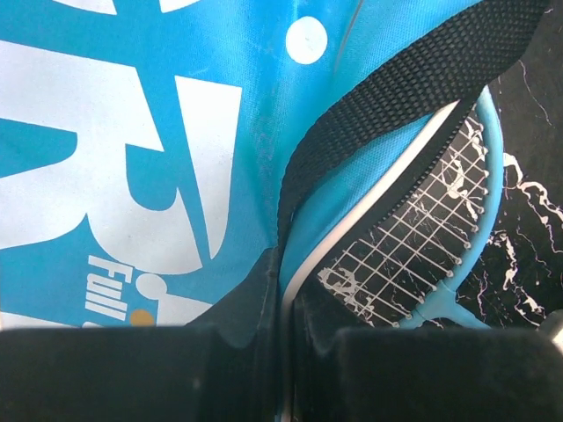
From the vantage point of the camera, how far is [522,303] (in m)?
0.346

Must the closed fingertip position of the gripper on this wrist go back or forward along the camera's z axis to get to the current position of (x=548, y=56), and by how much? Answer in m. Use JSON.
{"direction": "forward", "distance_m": 0.155}

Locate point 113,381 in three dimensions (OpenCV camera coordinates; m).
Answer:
(-0.013, 0.014, 0.031)

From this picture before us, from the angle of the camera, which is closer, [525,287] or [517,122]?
[517,122]

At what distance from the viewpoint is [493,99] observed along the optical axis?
30.7cm

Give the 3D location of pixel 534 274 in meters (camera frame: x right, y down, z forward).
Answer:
(0.233, 0.059, 0.341)

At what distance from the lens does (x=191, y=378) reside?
0.031 m

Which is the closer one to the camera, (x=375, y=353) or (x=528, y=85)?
(x=375, y=353)

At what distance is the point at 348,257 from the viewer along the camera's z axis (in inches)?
12.74

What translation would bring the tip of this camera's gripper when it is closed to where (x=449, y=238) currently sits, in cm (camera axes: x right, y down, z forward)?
(14.5, 0.5, 17.8)

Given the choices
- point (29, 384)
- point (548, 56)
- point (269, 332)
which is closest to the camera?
point (29, 384)

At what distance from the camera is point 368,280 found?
328 millimetres

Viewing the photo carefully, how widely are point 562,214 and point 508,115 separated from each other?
106 mm

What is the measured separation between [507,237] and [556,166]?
0.243ft

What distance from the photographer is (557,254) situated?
0.339m

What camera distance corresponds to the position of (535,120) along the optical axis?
1.030ft

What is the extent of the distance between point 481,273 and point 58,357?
1.202ft

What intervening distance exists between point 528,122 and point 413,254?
14.6 centimetres

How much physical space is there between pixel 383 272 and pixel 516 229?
0.126 metres

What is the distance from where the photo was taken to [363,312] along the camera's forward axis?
33.3cm

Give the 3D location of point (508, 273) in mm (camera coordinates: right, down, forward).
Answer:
(207, 57, 339)

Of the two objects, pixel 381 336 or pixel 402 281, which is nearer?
pixel 381 336

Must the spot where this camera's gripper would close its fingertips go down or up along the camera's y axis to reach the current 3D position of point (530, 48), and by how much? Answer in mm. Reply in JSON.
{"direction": "up", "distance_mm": 151}

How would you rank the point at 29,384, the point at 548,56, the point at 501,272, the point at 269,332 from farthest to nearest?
the point at 501,272 > the point at 548,56 > the point at 269,332 > the point at 29,384

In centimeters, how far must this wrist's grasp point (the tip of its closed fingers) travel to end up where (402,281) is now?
21.4

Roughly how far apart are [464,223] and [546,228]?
0.080 metres

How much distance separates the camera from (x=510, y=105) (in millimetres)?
309
